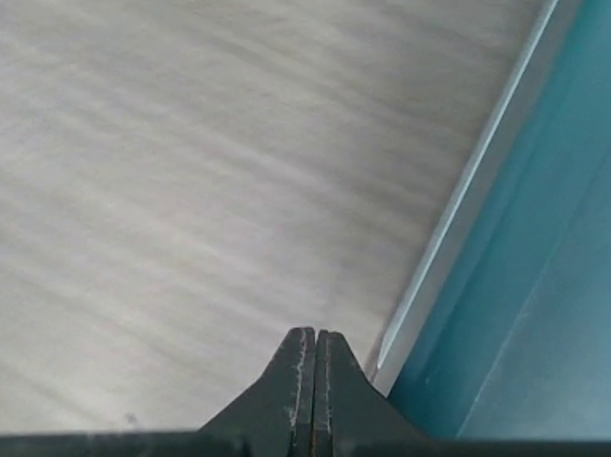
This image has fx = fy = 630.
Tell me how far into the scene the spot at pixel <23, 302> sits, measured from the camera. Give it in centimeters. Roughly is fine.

The depth is 31 cm.

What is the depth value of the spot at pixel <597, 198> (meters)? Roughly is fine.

The spot at pixel <597, 198> sits about 0.25 m away.

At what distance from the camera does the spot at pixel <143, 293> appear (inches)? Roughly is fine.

Its depth is about 12 in.

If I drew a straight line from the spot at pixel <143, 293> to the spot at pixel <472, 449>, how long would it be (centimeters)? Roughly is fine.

Somewhere around 28 cm.

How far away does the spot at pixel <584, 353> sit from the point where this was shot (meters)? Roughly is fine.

About 0.26 m from the camera.

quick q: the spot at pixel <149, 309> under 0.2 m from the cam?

no

